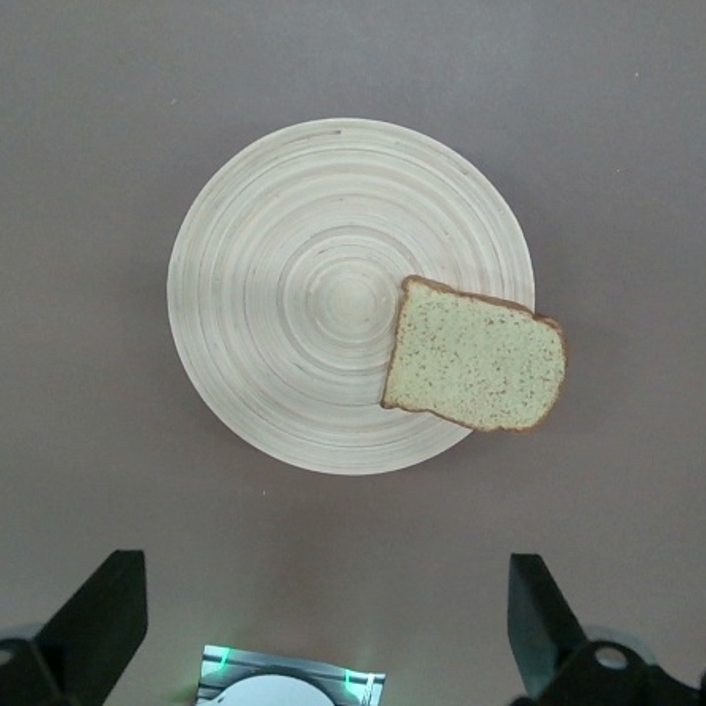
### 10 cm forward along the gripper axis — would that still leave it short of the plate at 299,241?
Yes.

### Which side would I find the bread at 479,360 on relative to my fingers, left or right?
Right.

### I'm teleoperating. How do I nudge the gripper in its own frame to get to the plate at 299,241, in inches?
Left: 2.0 in, then up: 4.2 in, then forward: 14.3 in.

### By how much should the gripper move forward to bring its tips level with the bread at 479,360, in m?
0.343 m.

